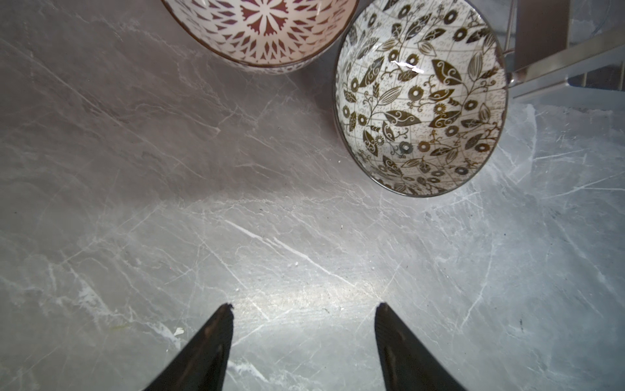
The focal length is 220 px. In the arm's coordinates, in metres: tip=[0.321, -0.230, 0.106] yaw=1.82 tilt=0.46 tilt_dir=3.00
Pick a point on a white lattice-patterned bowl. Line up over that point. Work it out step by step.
White lattice-patterned bowl: pixel (260, 30)
Going straight down, the gripper lands at: (286, 251)
Offset right in the picture: about -0.018 m
Offset up in the picture: about 0.155 m
Picture right, in the arm's axes = (cos(yaw), sin(yaw)) = (cos(1.82), sin(1.82)) = (-0.247, 0.969)
Picture up, in the arm's axes = (-sin(yaw), cos(yaw)) = (-0.969, -0.247)
Move = offset right * picture right + offset up * picture up = -0.018 * (-0.247, 0.969) + 0.155 * (-0.969, -0.247) = (-0.146, -0.056) m
Goal = tip + move = (0.321, -0.230) + (-0.146, -0.056) = (0.175, -0.286) m
Length of the move = sqrt((-0.146)^2 + (-0.056)^2) = 0.156 m
Already lined up (within 0.02 m)? 0.156 >= 0.02, so no
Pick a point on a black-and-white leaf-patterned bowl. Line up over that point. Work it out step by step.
Black-and-white leaf-patterned bowl: pixel (419, 101)
Going straight down, the gripper lands at: (286, 251)
Offset right in the picture: about 0.108 m
Offset up in the picture: about 0.116 m
Picture right, in the arm's axes = (cos(yaw), sin(yaw)) = (cos(1.82), sin(1.82)) = (-0.247, 0.969)
Picture up, in the arm's axes = (-sin(yaw), cos(yaw)) = (-0.969, -0.247)
Move = offset right * picture right + offset up * picture up = 0.108 * (-0.247, 0.969) + 0.116 * (-0.969, -0.247) = (-0.139, 0.076) m
Goal = tip + move = (0.321, -0.230) + (-0.139, 0.076) = (0.182, -0.154) m
Length of the move = sqrt((-0.139)^2 + 0.076^2) = 0.158 m
Already lined up (within 0.02 m)? 0.158 >= 0.02, so no
